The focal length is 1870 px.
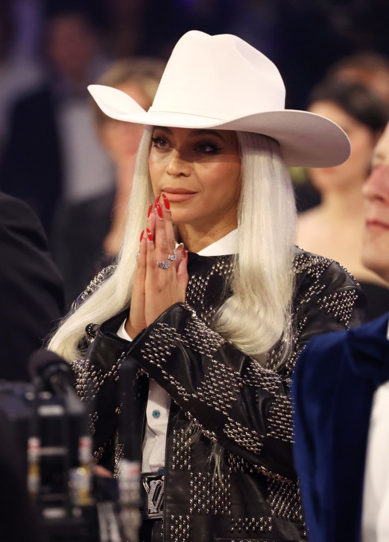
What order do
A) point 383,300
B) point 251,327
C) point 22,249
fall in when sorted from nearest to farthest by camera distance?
point 251,327, point 22,249, point 383,300

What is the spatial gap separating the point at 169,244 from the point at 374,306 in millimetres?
4389

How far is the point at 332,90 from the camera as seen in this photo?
10.5 metres

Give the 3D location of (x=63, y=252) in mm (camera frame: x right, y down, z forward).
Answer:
(-783, -113, 11117)

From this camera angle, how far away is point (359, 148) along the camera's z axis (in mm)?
10055

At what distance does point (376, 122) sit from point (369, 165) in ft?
0.90

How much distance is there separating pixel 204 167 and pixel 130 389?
2218 mm

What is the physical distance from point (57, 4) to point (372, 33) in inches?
72.7

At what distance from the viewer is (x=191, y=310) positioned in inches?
197

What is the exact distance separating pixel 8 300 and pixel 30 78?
4.74 meters

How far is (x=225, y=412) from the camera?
4.73 metres

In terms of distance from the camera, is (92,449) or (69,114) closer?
(92,449)

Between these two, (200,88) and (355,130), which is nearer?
(200,88)

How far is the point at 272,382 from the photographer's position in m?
4.84

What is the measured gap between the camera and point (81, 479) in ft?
10.0

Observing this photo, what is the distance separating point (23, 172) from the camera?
11.0 metres

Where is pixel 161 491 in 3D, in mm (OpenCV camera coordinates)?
(-86, 582, 4918)

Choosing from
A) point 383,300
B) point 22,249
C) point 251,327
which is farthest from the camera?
point 383,300

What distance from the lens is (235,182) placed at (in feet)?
17.8

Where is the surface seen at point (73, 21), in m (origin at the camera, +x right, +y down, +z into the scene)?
(-0.71, -1.47, 10.96)

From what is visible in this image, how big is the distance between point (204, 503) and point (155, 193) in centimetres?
105

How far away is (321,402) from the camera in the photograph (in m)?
3.81

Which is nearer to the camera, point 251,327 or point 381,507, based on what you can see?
point 381,507
